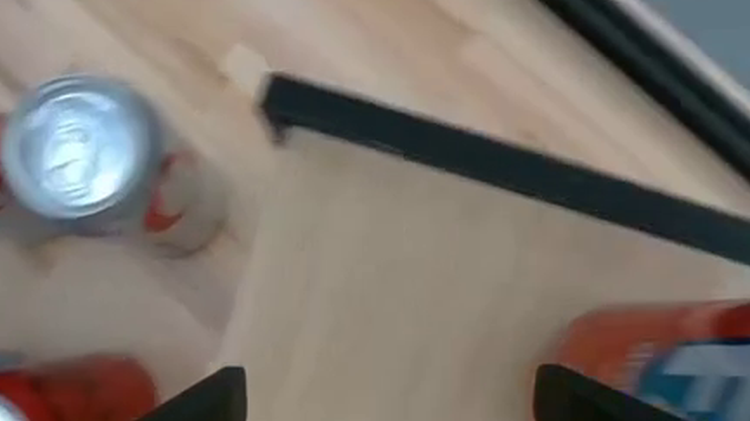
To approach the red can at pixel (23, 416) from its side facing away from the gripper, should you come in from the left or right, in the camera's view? left
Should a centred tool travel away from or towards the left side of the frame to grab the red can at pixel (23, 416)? towards
